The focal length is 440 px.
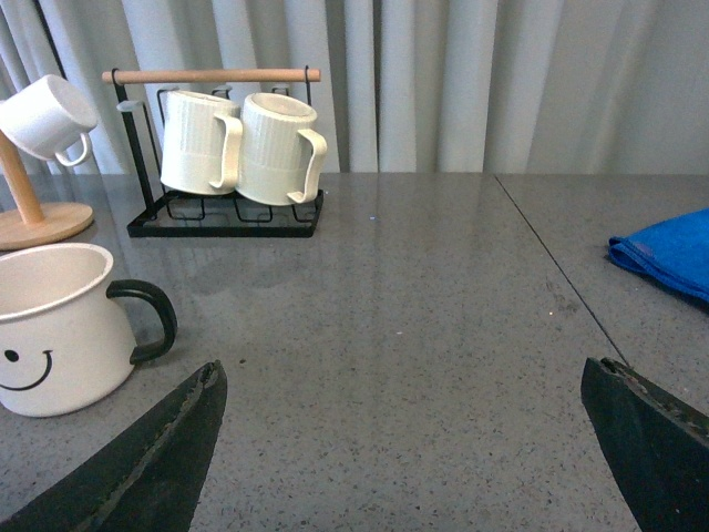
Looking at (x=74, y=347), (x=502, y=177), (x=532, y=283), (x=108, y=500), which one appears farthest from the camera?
(x=502, y=177)

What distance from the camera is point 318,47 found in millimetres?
657

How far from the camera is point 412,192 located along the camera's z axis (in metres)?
0.658

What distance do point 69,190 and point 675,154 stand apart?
3.278 ft

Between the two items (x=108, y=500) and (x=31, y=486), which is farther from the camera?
(x=31, y=486)

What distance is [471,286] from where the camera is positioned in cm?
42.8

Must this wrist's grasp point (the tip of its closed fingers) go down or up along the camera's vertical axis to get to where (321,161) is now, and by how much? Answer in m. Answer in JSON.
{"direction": "up", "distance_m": 0.135}

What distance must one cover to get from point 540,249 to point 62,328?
449mm

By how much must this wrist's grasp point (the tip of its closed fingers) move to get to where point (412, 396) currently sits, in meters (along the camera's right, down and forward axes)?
(0.032, 0.064, 0.204)

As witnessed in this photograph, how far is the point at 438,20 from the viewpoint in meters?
0.653

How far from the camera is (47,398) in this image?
0.278m

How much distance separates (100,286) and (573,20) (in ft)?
2.370

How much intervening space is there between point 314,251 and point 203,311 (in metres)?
0.148

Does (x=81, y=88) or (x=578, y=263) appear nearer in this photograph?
(x=578, y=263)

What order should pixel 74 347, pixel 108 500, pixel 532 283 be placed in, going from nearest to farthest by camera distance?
pixel 108 500
pixel 74 347
pixel 532 283

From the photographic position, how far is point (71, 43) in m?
0.653

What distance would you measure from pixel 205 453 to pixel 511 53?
730mm

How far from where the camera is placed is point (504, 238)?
518mm

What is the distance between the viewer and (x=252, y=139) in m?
0.448

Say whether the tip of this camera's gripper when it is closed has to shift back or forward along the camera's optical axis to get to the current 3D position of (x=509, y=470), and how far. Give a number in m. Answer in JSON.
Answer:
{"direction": "forward", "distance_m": 0.153}

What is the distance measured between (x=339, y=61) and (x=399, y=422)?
0.585m

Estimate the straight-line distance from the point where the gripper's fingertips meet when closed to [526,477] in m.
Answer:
0.198

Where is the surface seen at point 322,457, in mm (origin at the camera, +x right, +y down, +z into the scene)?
(-19, 111, 264)

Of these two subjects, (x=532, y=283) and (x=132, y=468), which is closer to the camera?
(x=132, y=468)

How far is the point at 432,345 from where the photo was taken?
1.155ft

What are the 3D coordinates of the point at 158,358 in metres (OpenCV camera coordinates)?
(-0.153, 0.068, 0.343)

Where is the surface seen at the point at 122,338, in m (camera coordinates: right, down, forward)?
(-0.163, 0.047, 0.307)
